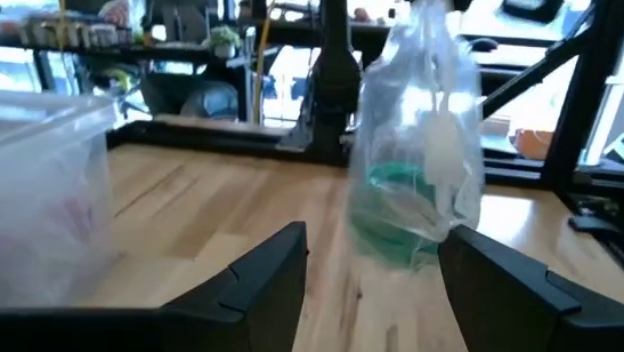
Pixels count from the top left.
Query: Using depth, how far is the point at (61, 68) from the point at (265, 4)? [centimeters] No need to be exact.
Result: 240 cm
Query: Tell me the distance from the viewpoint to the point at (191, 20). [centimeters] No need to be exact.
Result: 212 cm or so.
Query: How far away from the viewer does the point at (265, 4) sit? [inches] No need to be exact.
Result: Looks like 39 in.
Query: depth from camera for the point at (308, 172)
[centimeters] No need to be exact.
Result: That's 59 cm.
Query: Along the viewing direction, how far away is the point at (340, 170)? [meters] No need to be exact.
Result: Roughly 0.60 m.
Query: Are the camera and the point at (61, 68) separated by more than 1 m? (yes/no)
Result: yes
